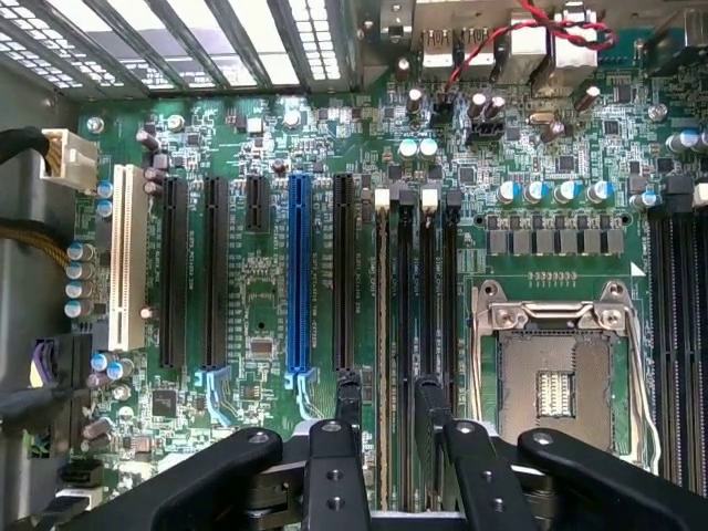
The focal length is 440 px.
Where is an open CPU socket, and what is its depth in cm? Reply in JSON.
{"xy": [553, 376], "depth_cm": 19.3}
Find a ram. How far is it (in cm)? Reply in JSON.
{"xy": [382, 310], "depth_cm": 19.8}
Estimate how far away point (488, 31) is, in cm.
18.8
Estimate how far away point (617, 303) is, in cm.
19.1
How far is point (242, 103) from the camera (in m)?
0.212
